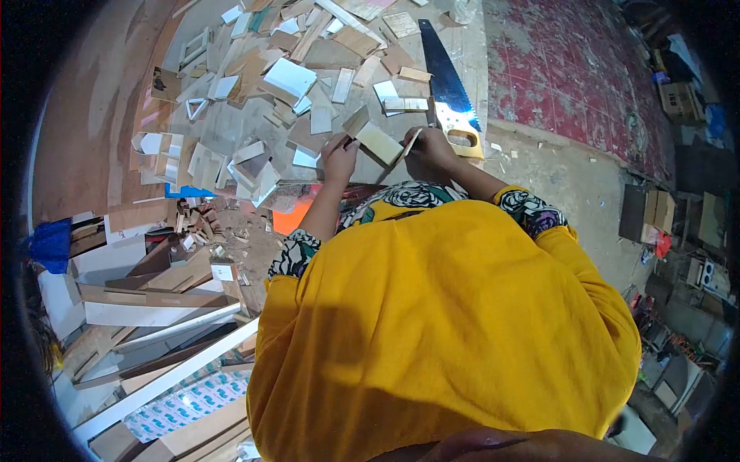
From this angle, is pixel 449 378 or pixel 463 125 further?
pixel 463 125

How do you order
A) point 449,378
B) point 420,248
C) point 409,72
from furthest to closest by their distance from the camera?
point 409,72, point 420,248, point 449,378

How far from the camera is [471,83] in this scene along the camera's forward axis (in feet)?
1.514

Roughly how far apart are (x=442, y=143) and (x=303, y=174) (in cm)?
31.9

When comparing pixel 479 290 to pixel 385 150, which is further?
pixel 385 150

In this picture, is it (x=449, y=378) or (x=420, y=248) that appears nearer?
(x=449, y=378)

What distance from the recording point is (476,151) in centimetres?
48.8

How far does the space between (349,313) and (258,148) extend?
18.39 inches

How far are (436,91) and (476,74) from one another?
13.3cm

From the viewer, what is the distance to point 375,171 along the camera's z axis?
1.708 feet

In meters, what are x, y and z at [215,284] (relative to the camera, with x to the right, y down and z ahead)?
(-1.135, 0.304, 1.292)

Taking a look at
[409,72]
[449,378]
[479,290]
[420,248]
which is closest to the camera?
[449,378]

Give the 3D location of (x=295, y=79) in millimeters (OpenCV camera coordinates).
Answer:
(-208, -381, 442)

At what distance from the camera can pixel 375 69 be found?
455 millimetres

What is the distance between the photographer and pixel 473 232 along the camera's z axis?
8.85 inches

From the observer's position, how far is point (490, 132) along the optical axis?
113.9 cm

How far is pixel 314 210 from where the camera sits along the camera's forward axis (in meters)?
0.414

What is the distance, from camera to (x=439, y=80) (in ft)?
1.496

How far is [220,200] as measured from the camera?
51.06 inches

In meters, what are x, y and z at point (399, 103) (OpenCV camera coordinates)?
(0.036, -0.307, 0.472)

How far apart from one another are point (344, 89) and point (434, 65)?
0.224 metres

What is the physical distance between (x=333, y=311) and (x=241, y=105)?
1.917 ft

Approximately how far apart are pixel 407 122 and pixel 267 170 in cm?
34.5
